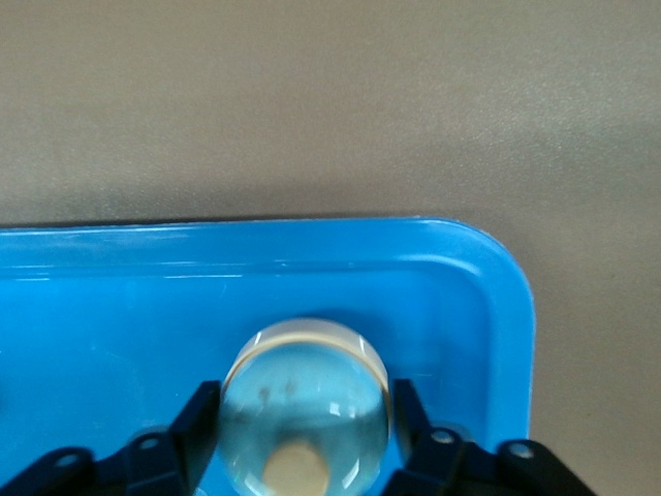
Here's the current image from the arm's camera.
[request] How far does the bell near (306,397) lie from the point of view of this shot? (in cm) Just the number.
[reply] 12
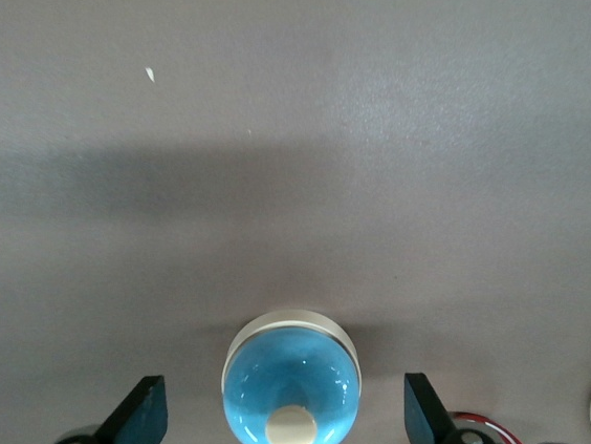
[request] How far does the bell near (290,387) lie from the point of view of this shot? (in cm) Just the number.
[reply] 16
